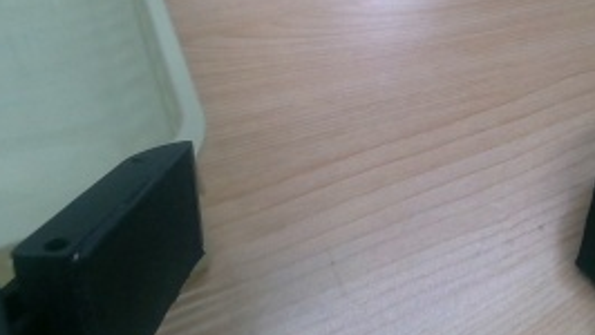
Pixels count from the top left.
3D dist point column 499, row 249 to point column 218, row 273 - 12 cm
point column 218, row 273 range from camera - 20 cm
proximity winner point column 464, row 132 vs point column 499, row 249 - point column 499, row 249
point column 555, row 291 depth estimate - 19 cm
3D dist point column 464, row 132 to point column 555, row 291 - 8 cm
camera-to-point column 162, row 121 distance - 24 cm
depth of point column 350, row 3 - 29 cm
